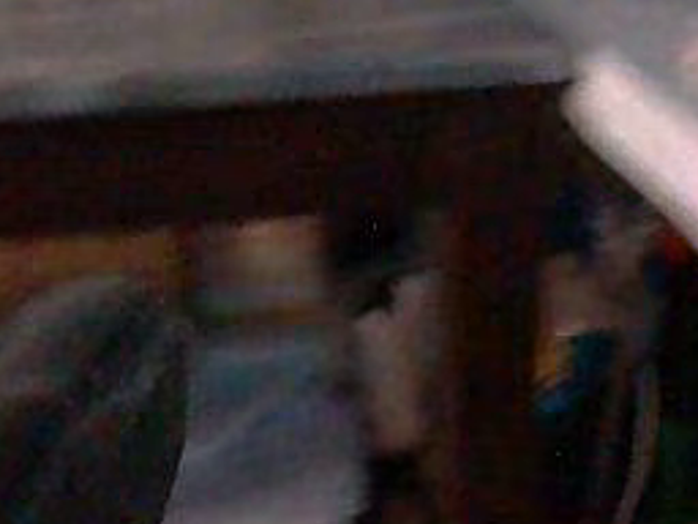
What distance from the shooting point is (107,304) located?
0.095 meters

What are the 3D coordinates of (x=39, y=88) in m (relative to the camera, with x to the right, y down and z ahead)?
(-0.147, -0.083, 0.556)

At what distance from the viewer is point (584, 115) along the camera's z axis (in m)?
0.578

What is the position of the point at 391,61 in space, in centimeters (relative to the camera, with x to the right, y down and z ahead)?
(2.3, -10.3, 57.5)

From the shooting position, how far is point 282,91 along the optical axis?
1.845 feet

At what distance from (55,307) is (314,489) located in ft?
2.978

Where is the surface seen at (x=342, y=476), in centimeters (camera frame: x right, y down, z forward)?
(-0.4, 19.1, 99.5)

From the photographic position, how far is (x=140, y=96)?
1.828 feet

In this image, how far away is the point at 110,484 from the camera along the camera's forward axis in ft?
0.269

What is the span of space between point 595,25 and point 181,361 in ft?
1.841

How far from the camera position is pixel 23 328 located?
0.091 meters

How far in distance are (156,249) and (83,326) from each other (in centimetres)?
102.5

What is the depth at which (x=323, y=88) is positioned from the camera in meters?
0.564

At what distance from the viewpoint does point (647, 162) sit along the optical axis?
493mm

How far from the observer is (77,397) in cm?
8.0
